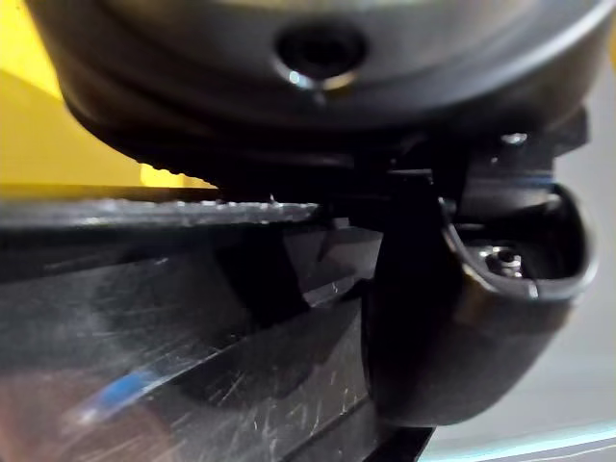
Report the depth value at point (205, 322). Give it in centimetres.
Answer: That's 7.4 centimeters.
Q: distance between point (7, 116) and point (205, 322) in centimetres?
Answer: I get 10.1 centimeters.
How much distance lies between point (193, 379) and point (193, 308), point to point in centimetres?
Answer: I'd say 2.2 centimeters.
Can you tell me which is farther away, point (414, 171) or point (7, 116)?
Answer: That would be point (7, 116).
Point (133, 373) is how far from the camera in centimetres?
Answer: Close to 6.6 centimeters.
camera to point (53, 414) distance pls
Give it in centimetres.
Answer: Roughly 6.2 centimeters from the viewpoint.
